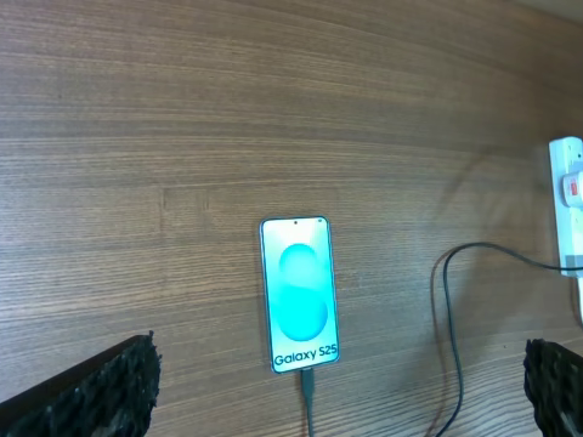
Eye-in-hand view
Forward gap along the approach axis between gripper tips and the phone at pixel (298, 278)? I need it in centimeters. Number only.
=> 24.8
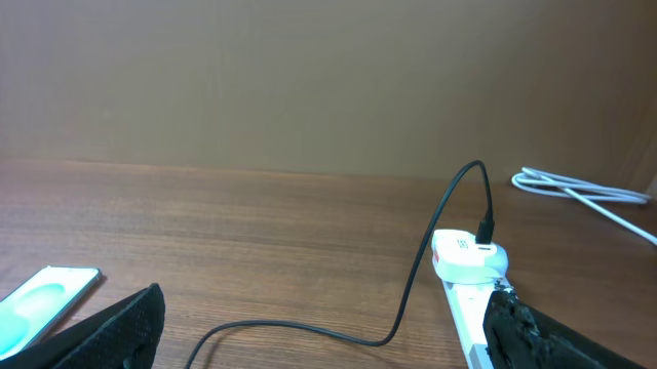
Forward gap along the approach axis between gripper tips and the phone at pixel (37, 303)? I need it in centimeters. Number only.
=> 16.8
